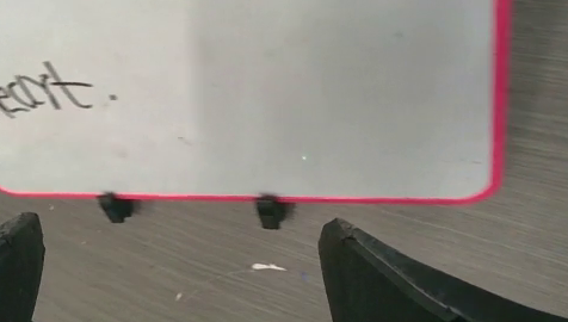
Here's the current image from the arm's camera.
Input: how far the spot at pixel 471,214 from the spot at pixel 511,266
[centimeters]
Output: ~4.0 centimeters
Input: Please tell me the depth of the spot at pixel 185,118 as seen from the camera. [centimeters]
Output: 31.9 centimeters or so.
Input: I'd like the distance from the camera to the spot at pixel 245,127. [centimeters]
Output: It's roughly 31.6 centimeters from the lens.
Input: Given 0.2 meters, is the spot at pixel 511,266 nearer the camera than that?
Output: No
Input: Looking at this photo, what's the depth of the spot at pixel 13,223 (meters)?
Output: It's 0.126 meters away.
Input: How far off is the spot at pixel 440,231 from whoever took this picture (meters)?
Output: The spot at pixel 440,231 sits about 0.367 meters away.
